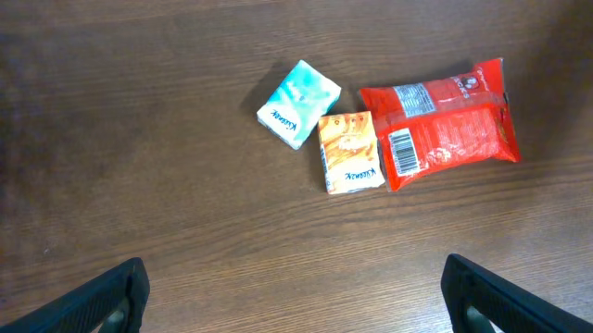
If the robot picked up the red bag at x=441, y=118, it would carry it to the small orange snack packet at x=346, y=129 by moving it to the left in the frame.
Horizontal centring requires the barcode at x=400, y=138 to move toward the left.
